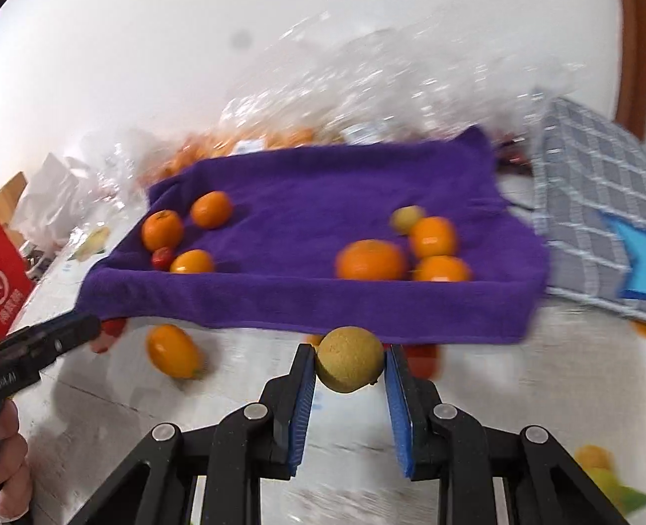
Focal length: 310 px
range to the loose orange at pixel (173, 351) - 0.168 metres
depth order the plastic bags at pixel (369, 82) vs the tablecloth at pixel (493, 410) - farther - The plastic bags
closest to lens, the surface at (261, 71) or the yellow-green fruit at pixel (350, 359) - The yellow-green fruit at pixel (350, 359)
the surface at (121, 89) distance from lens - 0.443 metres
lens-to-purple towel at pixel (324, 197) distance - 0.306 metres
